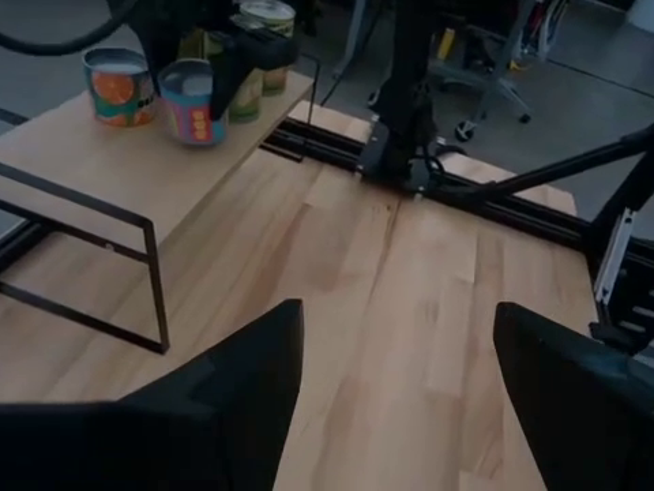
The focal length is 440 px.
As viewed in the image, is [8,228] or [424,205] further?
[424,205]

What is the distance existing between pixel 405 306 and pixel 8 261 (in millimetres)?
459

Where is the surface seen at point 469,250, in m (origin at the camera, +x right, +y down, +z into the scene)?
(0.224, 0.007, 0.676)

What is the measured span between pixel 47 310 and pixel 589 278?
0.745 meters

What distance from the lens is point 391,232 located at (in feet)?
2.202

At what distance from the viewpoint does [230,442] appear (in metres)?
0.065

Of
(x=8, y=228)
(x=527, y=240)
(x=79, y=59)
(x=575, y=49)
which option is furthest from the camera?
(x=575, y=49)

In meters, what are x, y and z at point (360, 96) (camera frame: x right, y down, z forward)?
(0.218, -0.951, 2.809)

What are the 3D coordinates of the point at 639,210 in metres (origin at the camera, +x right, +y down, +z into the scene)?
(0.496, -0.056, 0.652)

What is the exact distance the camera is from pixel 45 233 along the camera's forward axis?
1.821 feet

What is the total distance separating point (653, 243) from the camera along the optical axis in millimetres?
751

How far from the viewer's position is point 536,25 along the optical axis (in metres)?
2.841

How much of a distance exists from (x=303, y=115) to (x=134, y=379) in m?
0.565

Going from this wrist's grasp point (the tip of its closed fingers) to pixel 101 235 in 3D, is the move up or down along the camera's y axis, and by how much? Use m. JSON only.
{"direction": "up", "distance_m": 0.028}

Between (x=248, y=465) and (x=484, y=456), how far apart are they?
0.453 metres

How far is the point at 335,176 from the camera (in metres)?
0.747

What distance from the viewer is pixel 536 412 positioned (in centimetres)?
8.4

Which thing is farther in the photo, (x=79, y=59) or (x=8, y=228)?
(x=79, y=59)

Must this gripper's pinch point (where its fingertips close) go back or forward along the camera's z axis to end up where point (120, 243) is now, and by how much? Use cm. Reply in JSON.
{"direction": "forward", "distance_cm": 26.5}

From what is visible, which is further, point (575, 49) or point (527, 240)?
point (575, 49)

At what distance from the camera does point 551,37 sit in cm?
296.9

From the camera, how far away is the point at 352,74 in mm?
3031

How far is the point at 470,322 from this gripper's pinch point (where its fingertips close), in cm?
50.0

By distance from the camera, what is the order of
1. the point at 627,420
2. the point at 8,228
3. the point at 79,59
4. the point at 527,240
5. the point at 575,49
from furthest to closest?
1. the point at 575,49
2. the point at 79,59
3. the point at 527,240
4. the point at 8,228
5. the point at 627,420

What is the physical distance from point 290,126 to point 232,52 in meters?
0.380

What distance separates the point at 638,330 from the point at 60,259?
0.932 meters

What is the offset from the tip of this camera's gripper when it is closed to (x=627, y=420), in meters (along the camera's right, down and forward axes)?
(0.022, 0.005, -0.050)
